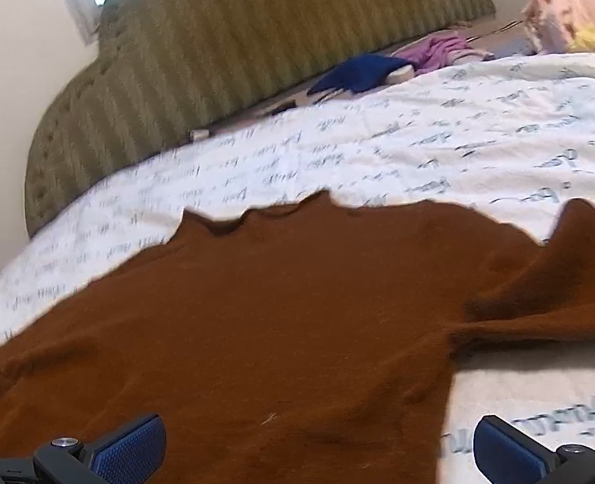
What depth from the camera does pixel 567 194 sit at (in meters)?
0.303

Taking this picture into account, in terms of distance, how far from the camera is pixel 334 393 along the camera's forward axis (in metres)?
0.223

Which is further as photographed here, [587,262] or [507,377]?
[587,262]

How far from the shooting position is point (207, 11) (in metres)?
1.253

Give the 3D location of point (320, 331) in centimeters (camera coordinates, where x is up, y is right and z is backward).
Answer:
(-5.2, 1.3, -26.9)

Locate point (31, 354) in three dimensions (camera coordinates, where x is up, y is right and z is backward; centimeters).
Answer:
(-9.4, -24.5, -36.8)

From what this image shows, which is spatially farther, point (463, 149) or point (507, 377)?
point (463, 149)

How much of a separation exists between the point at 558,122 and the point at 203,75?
3.533 feet

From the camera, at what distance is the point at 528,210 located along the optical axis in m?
0.309

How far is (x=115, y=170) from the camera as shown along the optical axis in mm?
1203

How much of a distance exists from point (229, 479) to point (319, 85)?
113.1cm

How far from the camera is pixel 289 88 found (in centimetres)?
144.9

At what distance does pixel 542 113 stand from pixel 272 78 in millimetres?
1067

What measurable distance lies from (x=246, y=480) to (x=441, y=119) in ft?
1.613

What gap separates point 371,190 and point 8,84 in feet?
3.648

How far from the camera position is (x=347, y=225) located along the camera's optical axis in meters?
0.384

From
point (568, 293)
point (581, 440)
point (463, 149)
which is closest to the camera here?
point (581, 440)

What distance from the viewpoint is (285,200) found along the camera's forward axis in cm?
48.7

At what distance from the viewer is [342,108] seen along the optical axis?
67.0 cm

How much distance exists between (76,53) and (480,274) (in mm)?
1257

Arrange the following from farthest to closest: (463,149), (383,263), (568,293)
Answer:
(463,149) → (383,263) → (568,293)

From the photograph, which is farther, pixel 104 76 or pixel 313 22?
pixel 313 22

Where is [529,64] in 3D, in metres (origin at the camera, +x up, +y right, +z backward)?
(0.263, 0.322, -0.576)
